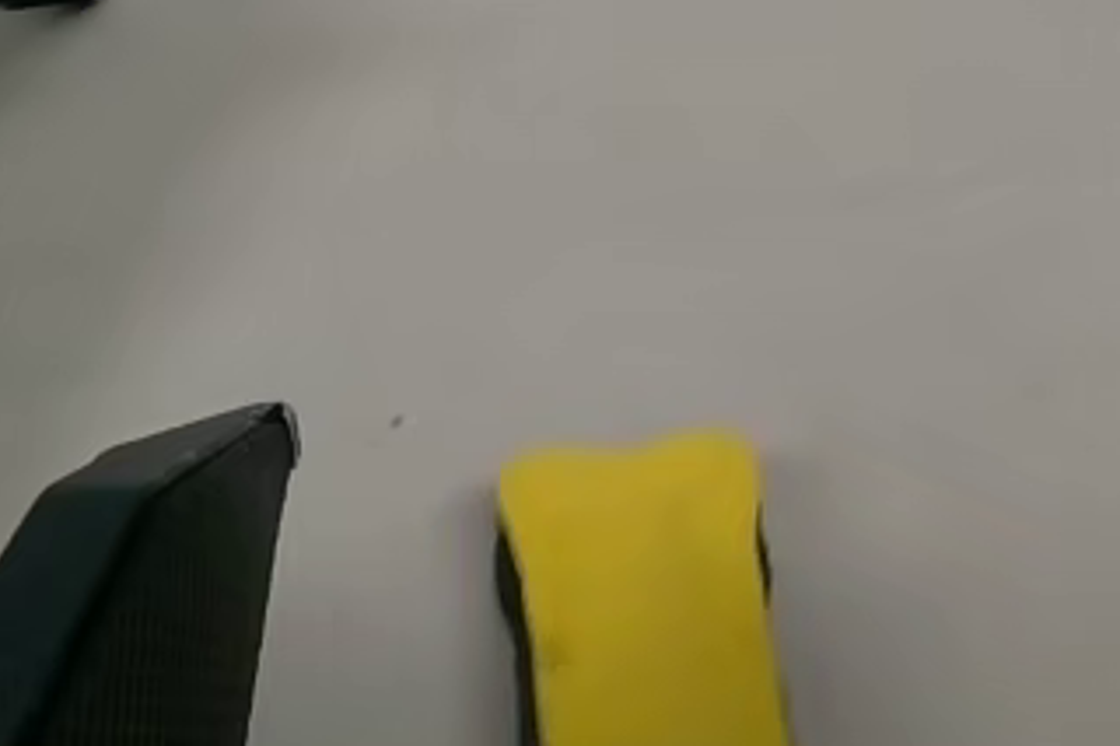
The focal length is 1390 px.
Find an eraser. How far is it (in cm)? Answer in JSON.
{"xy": [656, 705], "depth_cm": 17.0}
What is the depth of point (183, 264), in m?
0.254
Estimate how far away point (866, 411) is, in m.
0.222
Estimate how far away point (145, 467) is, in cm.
8.2
